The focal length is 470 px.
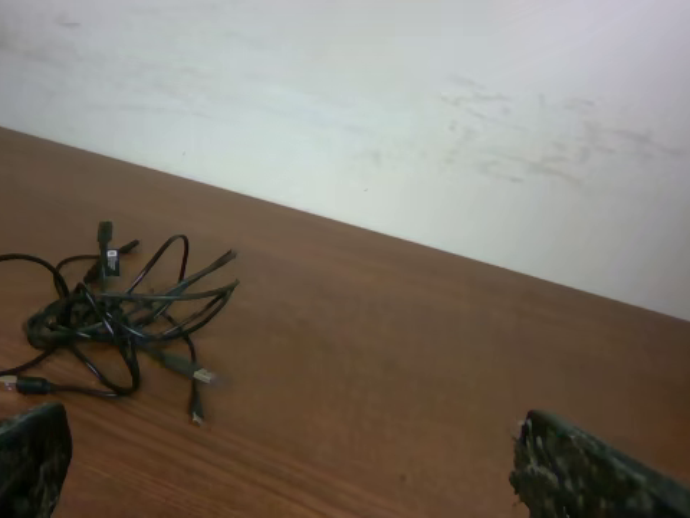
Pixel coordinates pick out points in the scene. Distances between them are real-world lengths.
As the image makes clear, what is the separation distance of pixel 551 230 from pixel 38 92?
0.743m

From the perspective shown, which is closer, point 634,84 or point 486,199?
point 634,84

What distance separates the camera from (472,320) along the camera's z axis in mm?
493

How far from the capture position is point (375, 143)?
593mm

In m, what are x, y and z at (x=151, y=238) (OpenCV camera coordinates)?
(-0.210, -0.023, 0.488)

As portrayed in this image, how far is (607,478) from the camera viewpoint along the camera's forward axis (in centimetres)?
7.3

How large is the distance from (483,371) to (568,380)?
82 mm

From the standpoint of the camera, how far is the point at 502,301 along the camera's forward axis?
54.3 cm

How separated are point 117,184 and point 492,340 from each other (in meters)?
0.489

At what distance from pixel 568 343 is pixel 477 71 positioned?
1.011 ft

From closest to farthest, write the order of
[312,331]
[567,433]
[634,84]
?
[567,433] < [312,331] < [634,84]

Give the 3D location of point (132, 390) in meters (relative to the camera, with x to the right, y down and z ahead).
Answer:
(-0.144, 0.090, 0.304)

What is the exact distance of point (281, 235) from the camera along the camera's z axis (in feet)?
1.856

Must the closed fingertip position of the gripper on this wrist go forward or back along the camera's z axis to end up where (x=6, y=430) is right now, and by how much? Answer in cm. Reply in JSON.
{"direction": "back", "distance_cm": 2.3}

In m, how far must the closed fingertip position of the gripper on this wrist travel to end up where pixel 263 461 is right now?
0.215

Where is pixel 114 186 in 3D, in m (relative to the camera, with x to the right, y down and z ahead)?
(-0.300, -0.095, 0.579)

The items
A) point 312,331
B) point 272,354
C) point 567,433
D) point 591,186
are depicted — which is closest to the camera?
point 567,433

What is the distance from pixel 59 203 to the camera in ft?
1.666

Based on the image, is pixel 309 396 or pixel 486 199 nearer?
pixel 309 396

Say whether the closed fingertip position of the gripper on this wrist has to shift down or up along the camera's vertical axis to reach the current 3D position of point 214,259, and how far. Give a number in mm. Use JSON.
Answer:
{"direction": "up", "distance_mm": 34}

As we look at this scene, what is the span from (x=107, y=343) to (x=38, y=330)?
2.06 inches

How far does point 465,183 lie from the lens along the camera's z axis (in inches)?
23.40

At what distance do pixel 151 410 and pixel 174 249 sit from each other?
0.716 feet

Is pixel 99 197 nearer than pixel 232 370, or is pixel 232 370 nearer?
pixel 232 370

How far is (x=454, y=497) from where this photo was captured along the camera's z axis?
29.9 cm

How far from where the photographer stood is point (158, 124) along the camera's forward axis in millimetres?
638

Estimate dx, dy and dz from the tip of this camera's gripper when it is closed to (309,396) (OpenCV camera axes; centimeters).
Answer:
(-1.7, 6.7, 25.0)
